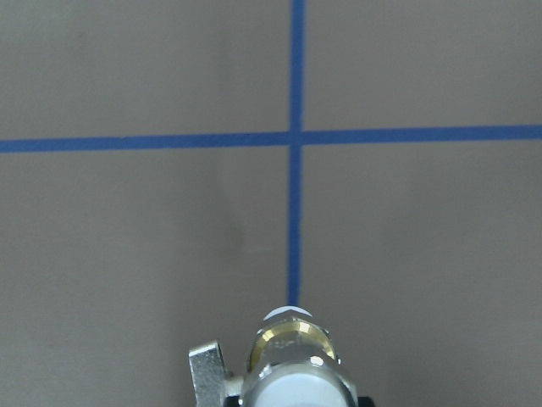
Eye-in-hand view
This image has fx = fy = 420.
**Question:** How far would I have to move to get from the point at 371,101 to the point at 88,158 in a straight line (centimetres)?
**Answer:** 22.4 cm

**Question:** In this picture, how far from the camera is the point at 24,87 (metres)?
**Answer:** 0.327 m

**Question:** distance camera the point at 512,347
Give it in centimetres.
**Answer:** 31.5 cm

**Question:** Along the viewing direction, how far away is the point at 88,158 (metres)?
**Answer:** 0.325 m

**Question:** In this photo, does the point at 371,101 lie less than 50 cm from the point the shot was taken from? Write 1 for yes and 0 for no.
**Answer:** 1

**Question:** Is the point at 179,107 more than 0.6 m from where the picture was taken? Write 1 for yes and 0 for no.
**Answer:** 0

